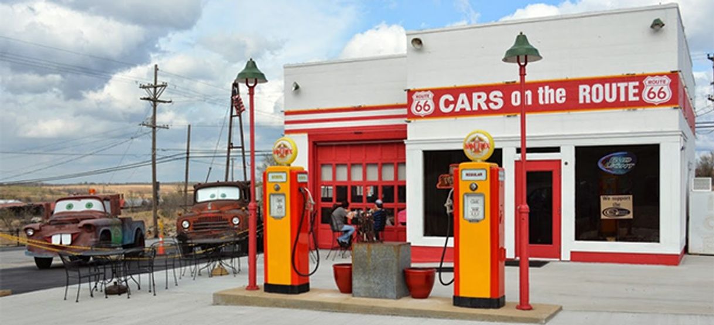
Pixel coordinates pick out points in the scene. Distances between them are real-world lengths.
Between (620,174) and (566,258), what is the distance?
2.01 metres

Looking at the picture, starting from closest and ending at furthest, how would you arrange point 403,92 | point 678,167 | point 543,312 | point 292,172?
point 543,312 → point 292,172 → point 678,167 → point 403,92

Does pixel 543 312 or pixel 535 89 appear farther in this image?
pixel 535 89

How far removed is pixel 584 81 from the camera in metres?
15.5

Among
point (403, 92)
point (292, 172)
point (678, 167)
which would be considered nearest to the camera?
point (292, 172)

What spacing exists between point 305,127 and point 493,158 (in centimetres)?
547

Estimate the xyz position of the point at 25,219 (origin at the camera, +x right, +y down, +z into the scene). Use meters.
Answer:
(-20.19, 3.45, 46.31)

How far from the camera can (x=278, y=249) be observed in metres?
11.2

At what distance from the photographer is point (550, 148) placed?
15.8 meters

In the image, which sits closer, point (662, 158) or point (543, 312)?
point (543, 312)

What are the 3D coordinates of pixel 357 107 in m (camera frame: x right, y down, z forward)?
(0.01, -1.37, 18.97)

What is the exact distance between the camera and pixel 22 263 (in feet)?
69.1

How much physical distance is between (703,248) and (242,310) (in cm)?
1120

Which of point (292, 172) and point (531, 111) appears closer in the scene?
point (292, 172)

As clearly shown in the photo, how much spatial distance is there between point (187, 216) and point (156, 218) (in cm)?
1939

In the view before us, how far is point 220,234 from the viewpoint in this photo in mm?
19703

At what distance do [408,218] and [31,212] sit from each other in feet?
130

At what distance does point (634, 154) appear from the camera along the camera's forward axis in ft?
49.6

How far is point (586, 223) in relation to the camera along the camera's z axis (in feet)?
50.8

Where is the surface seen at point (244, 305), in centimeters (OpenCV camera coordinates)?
(-163, 206, 1099)

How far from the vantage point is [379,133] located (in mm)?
18625

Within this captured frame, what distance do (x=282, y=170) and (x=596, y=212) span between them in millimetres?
7279

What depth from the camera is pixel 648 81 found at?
15000 millimetres
